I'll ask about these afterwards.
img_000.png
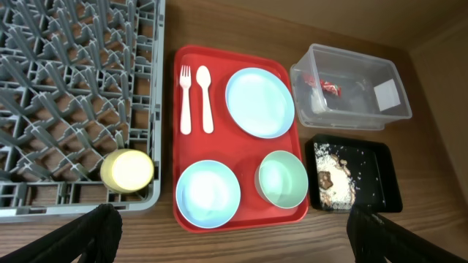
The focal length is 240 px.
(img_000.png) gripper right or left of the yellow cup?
right
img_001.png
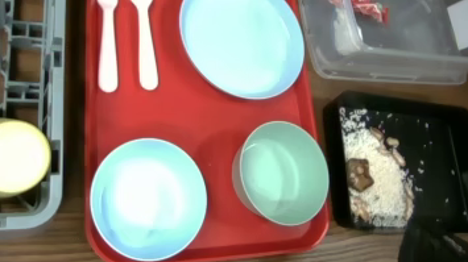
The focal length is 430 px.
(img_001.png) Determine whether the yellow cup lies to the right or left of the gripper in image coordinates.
left
